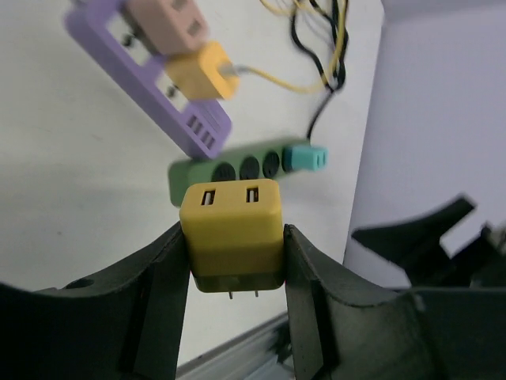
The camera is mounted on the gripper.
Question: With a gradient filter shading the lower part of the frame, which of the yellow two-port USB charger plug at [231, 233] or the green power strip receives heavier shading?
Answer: The yellow two-port USB charger plug.

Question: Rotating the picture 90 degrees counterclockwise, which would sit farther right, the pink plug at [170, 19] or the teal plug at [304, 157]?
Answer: The teal plug.

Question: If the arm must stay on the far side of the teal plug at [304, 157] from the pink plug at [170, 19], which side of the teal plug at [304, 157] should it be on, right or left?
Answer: Right.

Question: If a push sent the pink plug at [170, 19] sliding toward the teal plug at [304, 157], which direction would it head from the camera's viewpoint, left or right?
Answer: Right.

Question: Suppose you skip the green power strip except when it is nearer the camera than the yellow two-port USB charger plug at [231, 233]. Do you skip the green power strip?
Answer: Yes.

